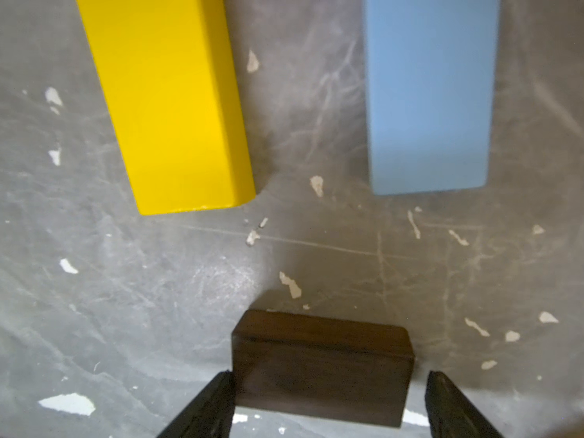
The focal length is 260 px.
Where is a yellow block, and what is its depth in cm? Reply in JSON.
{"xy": [159, 43], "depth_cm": 6.4}
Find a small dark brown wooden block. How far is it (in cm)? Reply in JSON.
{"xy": [321, 367], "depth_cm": 8.7}
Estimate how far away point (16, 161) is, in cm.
9.0
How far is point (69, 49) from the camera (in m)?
0.079
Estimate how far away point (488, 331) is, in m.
0.096
